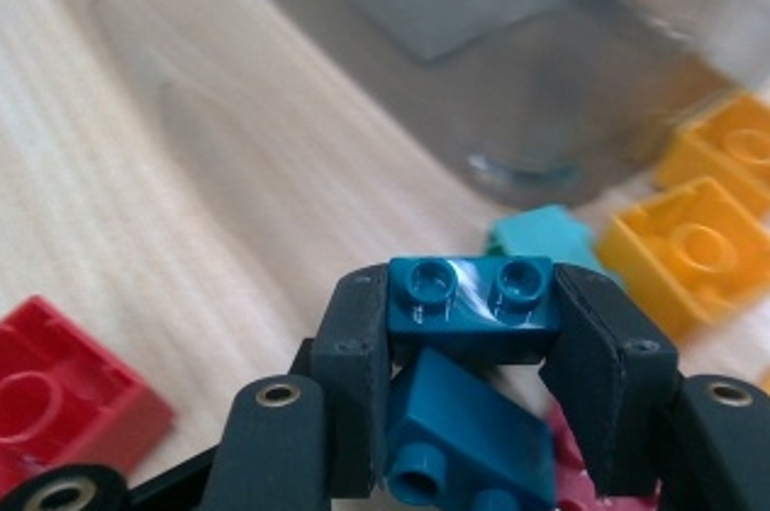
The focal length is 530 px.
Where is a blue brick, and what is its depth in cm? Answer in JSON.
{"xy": [469, 453], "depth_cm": 7.6}
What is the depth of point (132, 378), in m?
0.097
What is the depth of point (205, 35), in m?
0.185
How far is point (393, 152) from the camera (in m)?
0.160
